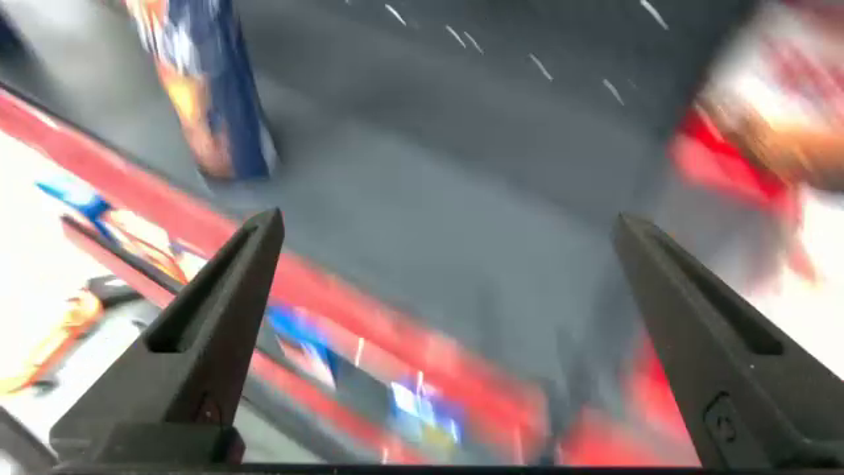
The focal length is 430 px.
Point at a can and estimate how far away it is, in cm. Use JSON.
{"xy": [189, 28], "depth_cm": 24.8}
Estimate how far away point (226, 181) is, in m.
0.334
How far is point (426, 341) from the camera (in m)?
0.290
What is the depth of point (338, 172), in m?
0.361
